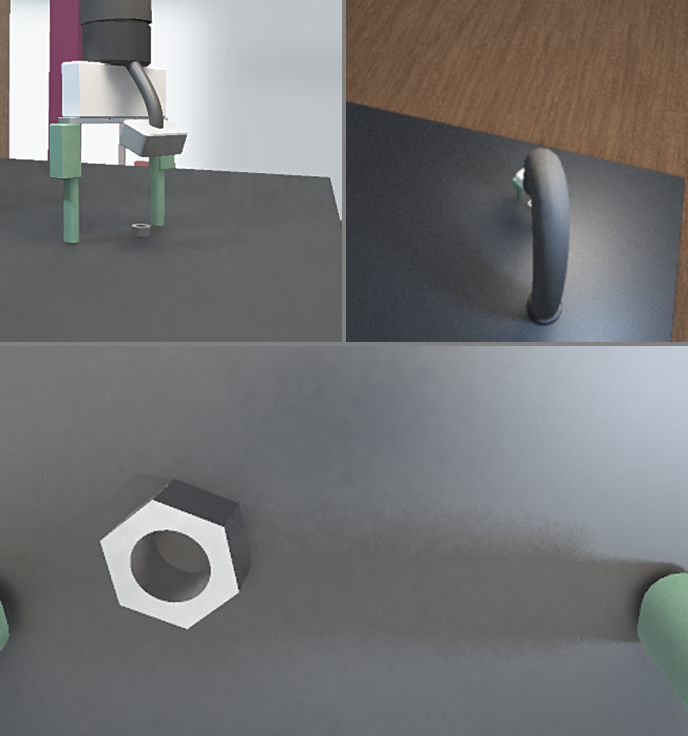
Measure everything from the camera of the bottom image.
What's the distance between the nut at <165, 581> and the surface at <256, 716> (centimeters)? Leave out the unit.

3.4

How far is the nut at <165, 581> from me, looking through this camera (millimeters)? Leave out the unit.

101

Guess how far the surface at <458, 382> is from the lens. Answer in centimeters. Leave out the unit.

8.9

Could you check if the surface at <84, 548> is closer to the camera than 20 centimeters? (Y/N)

Y

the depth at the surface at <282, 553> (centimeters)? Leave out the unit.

10.3

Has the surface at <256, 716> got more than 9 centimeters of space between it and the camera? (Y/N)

Y

